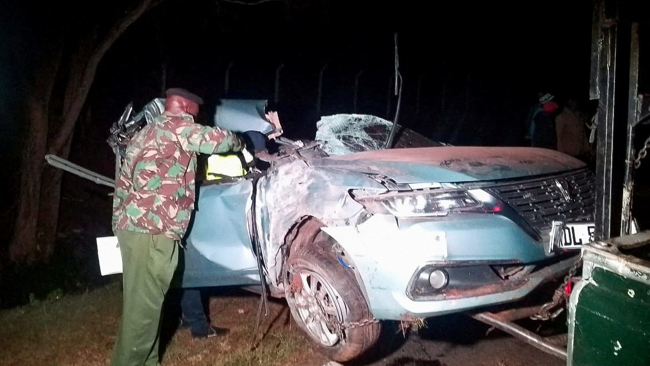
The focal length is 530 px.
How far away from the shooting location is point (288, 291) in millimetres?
3527

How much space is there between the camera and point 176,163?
11.1 ft

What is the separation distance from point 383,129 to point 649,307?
3.00 metres

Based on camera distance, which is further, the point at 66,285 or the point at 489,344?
the point at 66,285

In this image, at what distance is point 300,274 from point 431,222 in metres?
0.99

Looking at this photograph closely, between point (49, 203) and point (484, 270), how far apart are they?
479 centimetres

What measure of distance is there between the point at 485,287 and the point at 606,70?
4.13ft

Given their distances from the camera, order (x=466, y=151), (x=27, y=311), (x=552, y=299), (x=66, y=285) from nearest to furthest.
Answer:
(x=552, y=299) < (x=466, y=151) < (x=27, y=311) < (x=66, y=285)

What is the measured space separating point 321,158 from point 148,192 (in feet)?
3.72

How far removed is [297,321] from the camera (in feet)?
11.6

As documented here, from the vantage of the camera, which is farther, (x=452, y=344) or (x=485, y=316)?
(x=452, y=344)

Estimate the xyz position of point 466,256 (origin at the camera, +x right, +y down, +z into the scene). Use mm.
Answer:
(738, 385, 2777)

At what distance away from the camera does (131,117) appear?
396 centimetres

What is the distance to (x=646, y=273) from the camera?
69.9 inches

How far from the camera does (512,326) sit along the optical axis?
2867 mm

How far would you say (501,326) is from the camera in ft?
9.65

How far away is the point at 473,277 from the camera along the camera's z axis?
289 centimetres

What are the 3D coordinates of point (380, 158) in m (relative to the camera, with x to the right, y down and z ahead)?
(0.35, -0.16, 3.42)

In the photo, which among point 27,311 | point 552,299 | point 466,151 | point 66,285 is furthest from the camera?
point 66,285

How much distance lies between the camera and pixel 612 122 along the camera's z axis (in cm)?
225

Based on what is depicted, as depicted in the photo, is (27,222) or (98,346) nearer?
(98,346)

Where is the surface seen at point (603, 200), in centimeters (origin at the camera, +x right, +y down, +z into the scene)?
(121, 8, 231)

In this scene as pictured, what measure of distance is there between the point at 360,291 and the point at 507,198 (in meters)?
0.99
